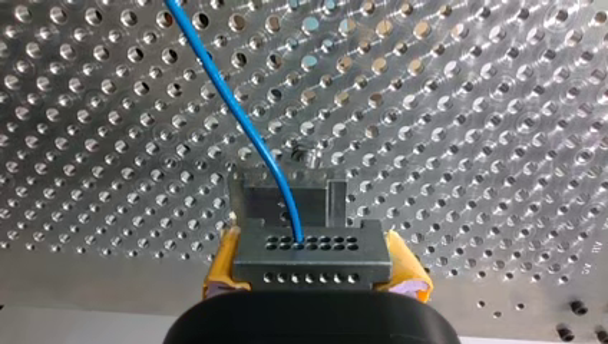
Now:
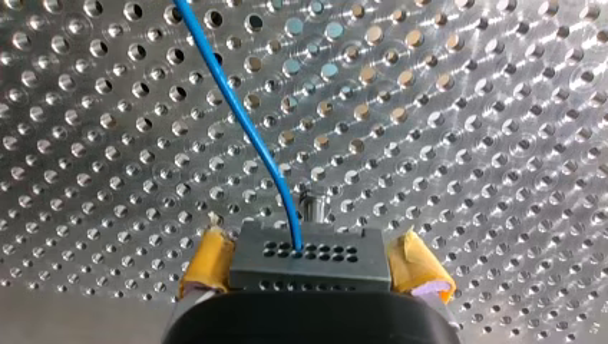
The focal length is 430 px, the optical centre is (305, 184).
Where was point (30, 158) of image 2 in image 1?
[42, 126]
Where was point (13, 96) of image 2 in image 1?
[22, 69]
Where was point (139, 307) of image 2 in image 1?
[153, 265]
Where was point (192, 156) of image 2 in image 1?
[189, 117]
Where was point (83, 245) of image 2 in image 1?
[97, 208]
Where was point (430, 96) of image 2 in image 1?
[409, 45]
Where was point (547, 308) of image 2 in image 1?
[538, 251]
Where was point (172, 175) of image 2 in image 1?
[172, 136]
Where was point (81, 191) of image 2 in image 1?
[90, 156]
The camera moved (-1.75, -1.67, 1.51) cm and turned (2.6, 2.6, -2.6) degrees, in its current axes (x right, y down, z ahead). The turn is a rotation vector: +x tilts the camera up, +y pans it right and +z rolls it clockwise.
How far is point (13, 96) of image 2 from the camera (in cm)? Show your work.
Same point in image 1: (22, 69)
Lens distortion: small
Without the rotation = (22, 69) rotated by (-2.6, -2.6, 2.6) degrees = (2, 73)
Parallax in y = 73 - 96 = -23 px
Pixels from centre = 73 - 184 = -111 px
Depth = (focal length * move down - pixels from centre * move ahead) / parallax = (430 * (-1.67) - (-111) * 1.51) / (-23) = (-718.1 - (-167.61)) / (-23) = -550.49 / (-23) = 23.9 cm
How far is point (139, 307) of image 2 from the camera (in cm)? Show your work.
Same point in image 1: (153, 265)
Lens distortion: small
Without the rotation = (153, 265) rotated by (-2.6, -2.6, 2.6) degrees = (125, 279)
Parallax in y = 279 - 307 = -28 px
Pixels from centre = 279 - 184 = 95 px
Depth = (focal length * move down - pixels from centre * move ahead) / parallax = (430 * (-1.67) - 95 * 1.51) / (-28) = (-718.1 - 143.45) / (-28) = -861.55 / (-28) = 30.8 cm
